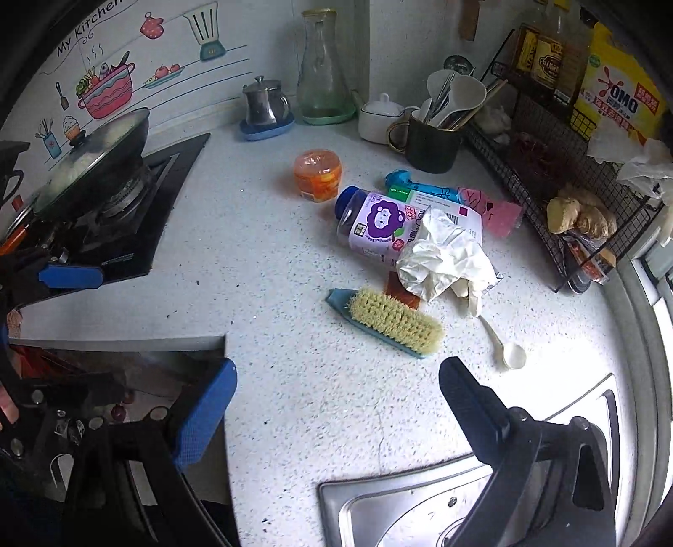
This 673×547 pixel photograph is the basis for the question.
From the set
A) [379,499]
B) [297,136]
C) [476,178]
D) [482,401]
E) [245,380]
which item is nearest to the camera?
[482,401]

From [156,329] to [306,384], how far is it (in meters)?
0.19

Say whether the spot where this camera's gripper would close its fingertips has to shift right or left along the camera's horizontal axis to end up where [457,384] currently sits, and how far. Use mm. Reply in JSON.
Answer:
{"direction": "right", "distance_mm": 44}

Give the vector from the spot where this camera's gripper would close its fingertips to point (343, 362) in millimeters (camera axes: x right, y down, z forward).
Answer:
(3, 31, 92)

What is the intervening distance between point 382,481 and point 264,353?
15.7 centimetres

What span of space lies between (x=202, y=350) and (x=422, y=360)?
239 millimetres

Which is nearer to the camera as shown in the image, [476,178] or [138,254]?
[138,254]

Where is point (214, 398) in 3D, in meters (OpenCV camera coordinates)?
(-0.046, 0.042, 0.081)

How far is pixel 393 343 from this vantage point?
8.74 inches

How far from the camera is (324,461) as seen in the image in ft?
0.58

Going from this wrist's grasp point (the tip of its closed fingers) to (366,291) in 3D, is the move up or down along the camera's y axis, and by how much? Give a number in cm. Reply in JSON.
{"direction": "up", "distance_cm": 3.2}

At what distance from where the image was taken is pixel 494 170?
1.171 ft

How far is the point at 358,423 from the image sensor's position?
194 millimetres

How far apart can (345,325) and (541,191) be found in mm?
353

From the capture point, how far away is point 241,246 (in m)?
0.29

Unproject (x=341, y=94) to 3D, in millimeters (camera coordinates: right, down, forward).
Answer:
(5, -385, 407)

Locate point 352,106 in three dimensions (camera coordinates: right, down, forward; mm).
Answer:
(30, -379, 443)

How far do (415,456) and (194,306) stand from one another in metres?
0.27

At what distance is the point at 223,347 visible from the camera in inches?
9.97

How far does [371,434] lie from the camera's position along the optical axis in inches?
7.41

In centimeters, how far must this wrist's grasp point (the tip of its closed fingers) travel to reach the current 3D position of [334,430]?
10.4

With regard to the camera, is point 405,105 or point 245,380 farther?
point 405,105

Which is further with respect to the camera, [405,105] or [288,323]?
[405,105]

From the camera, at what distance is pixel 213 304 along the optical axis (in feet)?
0.83

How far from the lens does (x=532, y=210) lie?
0.909 feet

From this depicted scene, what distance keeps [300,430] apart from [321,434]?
0.061 feet

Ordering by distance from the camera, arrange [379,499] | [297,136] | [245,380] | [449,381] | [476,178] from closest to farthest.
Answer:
[449,381]
[379,499]
[245,380]
[476,178]
[297,136]
